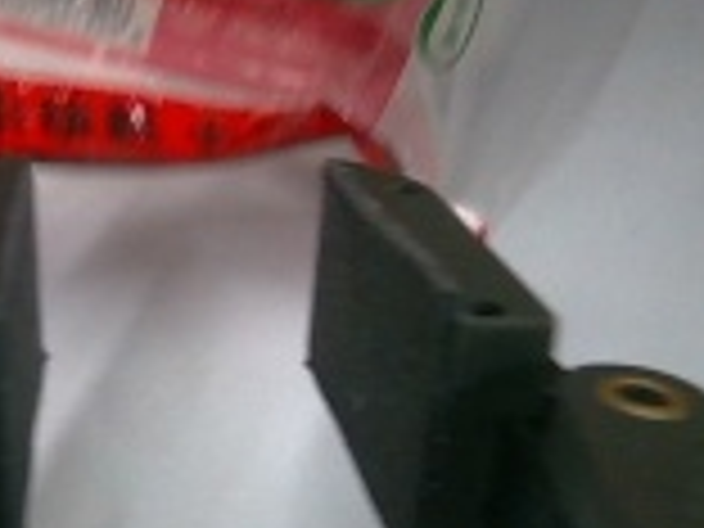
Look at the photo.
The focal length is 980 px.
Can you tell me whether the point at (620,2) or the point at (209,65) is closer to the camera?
The point at (209,65) is closer to the camera.

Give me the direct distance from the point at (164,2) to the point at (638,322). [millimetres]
I get 90mm.

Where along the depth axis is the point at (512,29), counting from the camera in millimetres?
Somewhere near 195mm.

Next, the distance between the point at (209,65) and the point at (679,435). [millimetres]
roughly 84mm

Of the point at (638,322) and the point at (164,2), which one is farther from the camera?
That would be the point at (638,322).

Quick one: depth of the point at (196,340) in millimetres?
Around 144mm.

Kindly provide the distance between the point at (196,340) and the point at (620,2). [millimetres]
Roughly 115mm in a straight line.

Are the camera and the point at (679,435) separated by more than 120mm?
no

